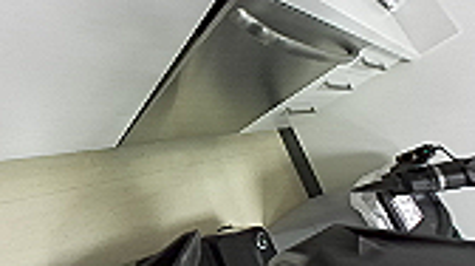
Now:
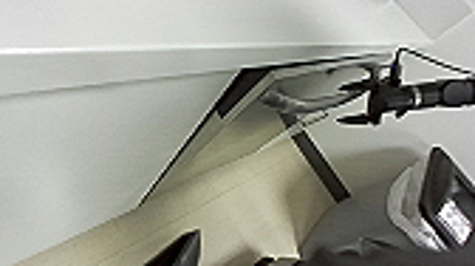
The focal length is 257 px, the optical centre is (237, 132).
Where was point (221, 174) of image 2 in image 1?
[204, 145]
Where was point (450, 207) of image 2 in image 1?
[406, 198]
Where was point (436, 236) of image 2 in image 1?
[387, 218]
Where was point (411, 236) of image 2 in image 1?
[364, 215]
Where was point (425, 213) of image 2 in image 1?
[381, 197]
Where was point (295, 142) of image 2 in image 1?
[281, 137]
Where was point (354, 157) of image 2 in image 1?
[334, 157]
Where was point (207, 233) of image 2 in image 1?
[178, 192]
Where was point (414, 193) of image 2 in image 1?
hidden
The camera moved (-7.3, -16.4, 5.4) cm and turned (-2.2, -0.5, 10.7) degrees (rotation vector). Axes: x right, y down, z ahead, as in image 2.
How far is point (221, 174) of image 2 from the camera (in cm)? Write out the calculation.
In image 1: (204, 145)
Lens distortion: small
Without the rotation = (204, 145) rotated by (2.2, 0.5, -10.7) degrees = (208, 141)
Disparity in y = 141 - 174 = -33 px
Pixels from centre = 141 - 132 = 9 px
Depth = (focal length * move down - pixels from centre * move ahead) / disparity = (257 * (-16.4) - 9 * 5.4) / (-33) = (-4214.8 - 48.6) / (-33) = -4263.4 / (-33) = 129.2 cm
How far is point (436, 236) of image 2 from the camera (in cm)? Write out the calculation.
In image 1: (387, 218)
Lens distortion: small
Without the rotation = (387, 218) rotated by (2.2, 0.5, -10.7) degrees = (401, 178)
Disparity in y = 178 - 236 = -58 px
Pixels from centre = 178 - 132 = 46 px
Depth = (focal length * move down - pixels from centre * move ahead) / disparity = (257 * (-16.4) - 46 * 5.4) / (-58) = (-4214.8 - 248.4) / (-58) = -4463.2 / (-58) = 77.0 cm
